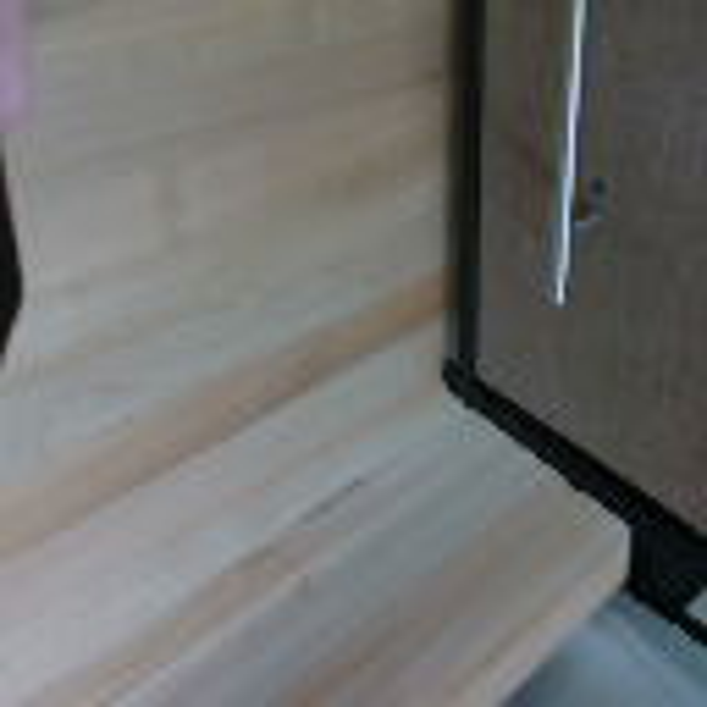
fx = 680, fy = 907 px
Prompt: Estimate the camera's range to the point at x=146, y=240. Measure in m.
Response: approximately 0.423 metres

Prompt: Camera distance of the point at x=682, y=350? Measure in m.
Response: approximately 0.420 metres

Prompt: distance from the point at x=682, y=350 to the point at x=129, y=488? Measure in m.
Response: approximately 0.355 metres

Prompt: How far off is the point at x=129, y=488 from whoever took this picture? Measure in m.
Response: approximately 0.449 metres

